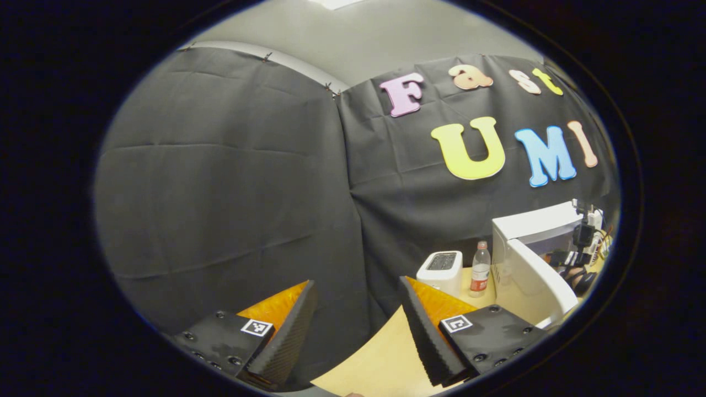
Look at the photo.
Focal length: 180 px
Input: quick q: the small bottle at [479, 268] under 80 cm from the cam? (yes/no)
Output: Yes
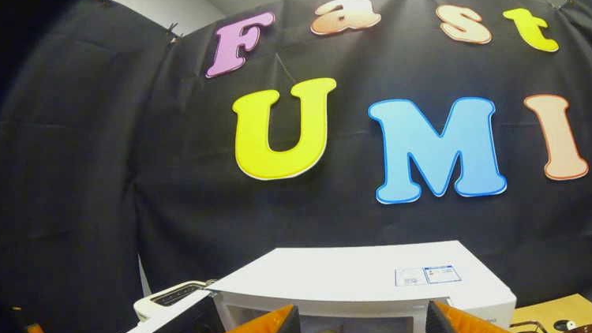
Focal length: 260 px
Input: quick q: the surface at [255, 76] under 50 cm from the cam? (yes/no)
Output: No
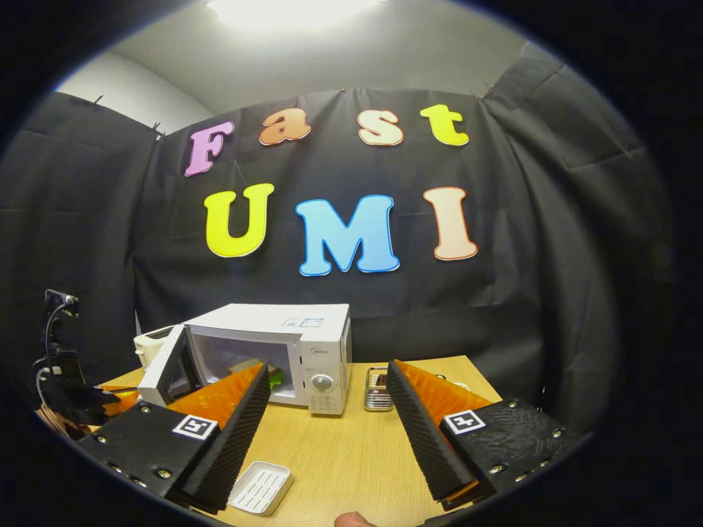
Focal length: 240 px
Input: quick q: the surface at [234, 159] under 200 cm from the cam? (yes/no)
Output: Yes
